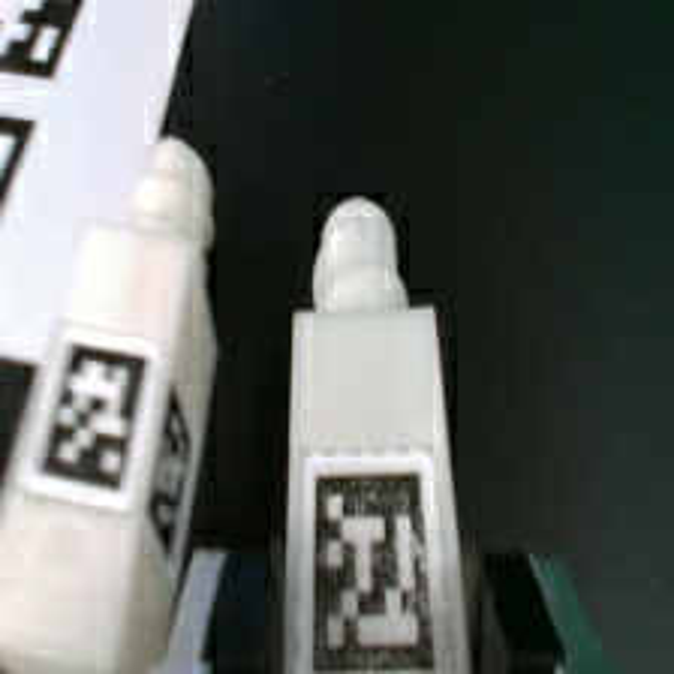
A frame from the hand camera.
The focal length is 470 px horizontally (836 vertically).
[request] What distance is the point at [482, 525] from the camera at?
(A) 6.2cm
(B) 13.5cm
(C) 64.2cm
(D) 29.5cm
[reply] (B)
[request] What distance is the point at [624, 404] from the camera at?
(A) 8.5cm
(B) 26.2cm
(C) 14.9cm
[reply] (C)
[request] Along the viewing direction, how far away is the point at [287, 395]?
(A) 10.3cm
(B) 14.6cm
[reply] (B)
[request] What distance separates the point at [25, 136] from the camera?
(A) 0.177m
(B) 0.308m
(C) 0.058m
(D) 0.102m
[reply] (A)
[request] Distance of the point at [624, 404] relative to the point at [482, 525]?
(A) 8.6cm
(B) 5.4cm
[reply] (B)
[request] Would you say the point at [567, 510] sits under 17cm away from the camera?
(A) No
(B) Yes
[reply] (B)
